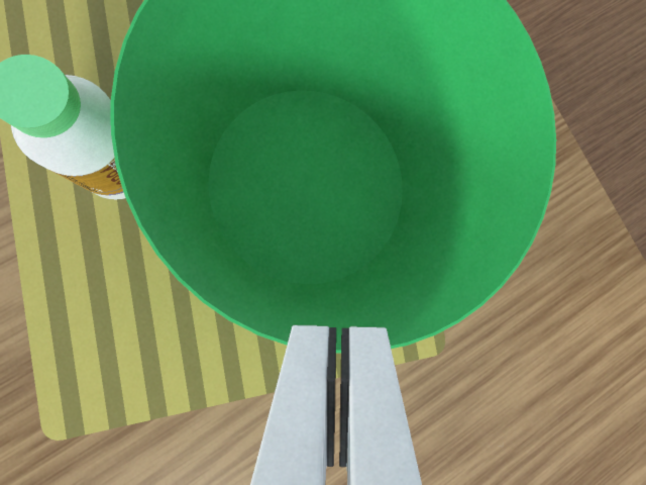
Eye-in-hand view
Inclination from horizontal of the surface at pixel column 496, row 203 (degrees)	82°
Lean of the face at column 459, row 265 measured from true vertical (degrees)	9°
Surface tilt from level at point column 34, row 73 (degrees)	0°
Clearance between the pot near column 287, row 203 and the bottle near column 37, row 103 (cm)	1.9 centimeters
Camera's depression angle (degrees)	79°
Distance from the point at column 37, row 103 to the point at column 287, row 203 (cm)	15.9 centimeters
